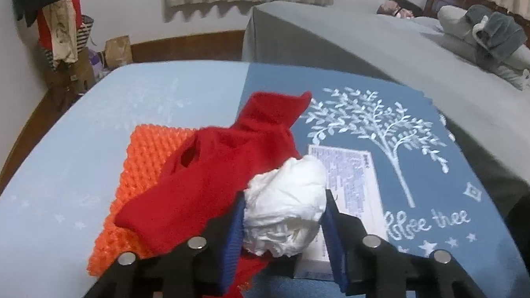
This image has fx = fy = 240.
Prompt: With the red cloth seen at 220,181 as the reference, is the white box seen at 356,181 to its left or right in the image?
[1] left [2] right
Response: 2

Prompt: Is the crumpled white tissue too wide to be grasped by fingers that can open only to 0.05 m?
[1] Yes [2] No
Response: 2

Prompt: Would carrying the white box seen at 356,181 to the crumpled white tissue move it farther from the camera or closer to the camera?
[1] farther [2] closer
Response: 2

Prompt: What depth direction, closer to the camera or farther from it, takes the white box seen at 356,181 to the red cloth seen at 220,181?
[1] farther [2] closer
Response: 2

